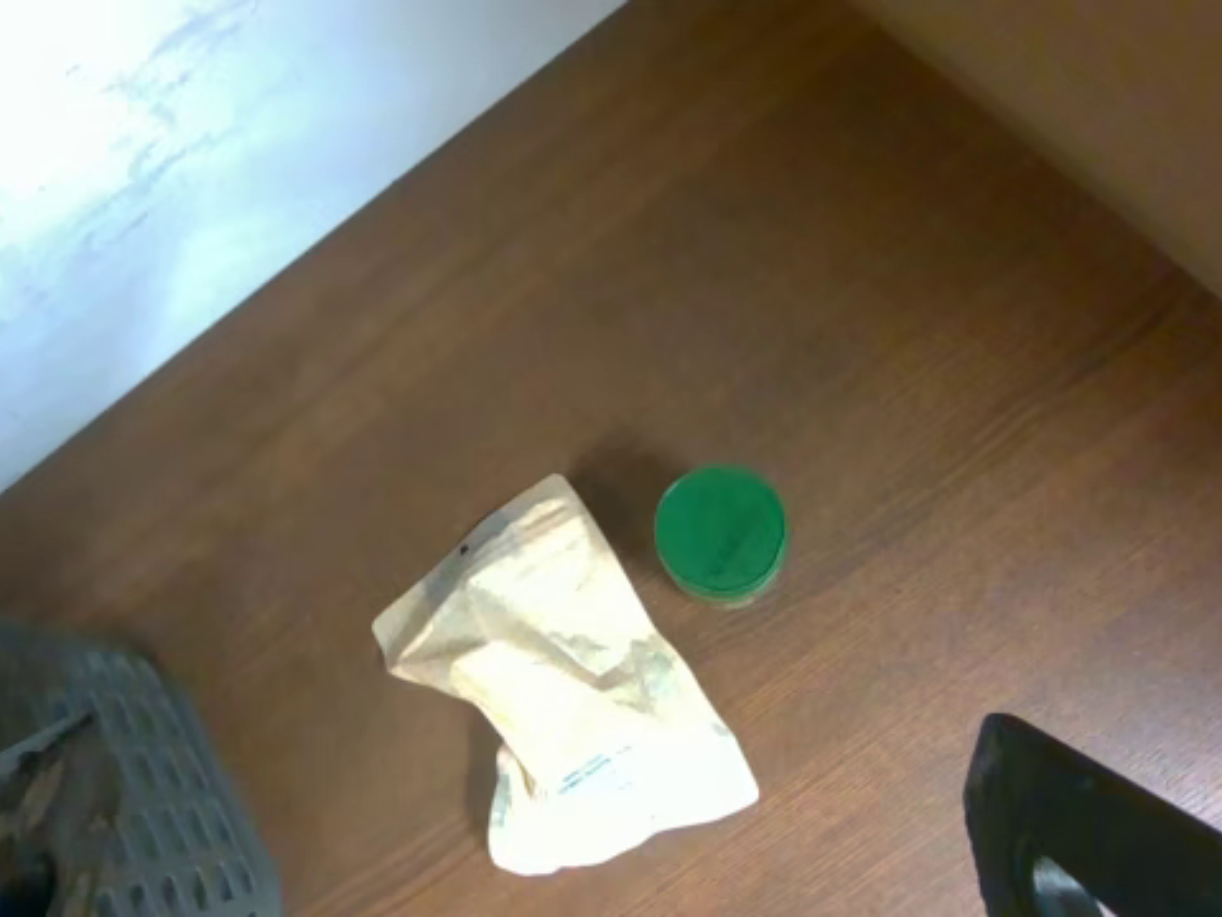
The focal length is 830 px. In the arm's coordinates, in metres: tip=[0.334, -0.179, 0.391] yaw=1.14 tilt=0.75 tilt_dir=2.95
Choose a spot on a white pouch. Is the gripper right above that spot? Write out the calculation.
White pouch: at (518, 627)
Where the gripper would land: (703, 720)
Offset right in the picture: about -0.101 m
Offset up in the picture: about 0.050 m
Picture right, in the arm's axes = (cos(yaw), sin(yaw)) = (cos(1.14), sin(1.14)) = (0.418, 0.909)
Picture up, in the arm's axes = (-sin(yaw), cos(yaw)) = (-0.909, 0.418)
Move = offset right * picture right + offset up * picture up = -0.101 * (0.418, 0.909) + 0.050 * (-0.909, 0.418) = (-0.088, -0.071) m
New position = tip + move = (0.334, -0.179) + (-0.088, -0.071) = (0.246, -0.250) m
Distance to move = sqrt((-0.088)^2 + (-0.071)^2) = 0.113 m
Lined up (within 0.02 m)? 0.113 >= 0.02, so no
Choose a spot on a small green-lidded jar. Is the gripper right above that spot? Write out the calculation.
Small green-lidded jar: at (721, 520)
Where the gripper would land: (703, 720)
Offset right in the picture: about 0.016 m
Offset up in the picture: about 0.097 m
Picture right, in the arm's axes = (cos(yaw), sin(yaw)) = (cos(1.14), sin(1.14)) = (0.418, 0.909)
Picture up, in the arm's axes = (-sin(yaw), cos(yaw)) = (-0.909, 0.418)
Move = offset right * picture right + offset up * picture up = 0.016 * (0.418, 0.909) + 0.097 * (-0.909, 0.418) = (-0.081, 0.055) m
New position = tip + move = (0.334, -0.179) + (-0.081, 0.055) = (0.253, -0.124) m
Distance to move = sqrt((-0.081)^2 + 0.055^2) = 0.098 m
Lined up (within 0.02 m)? 0.098 >= 0.02, so no
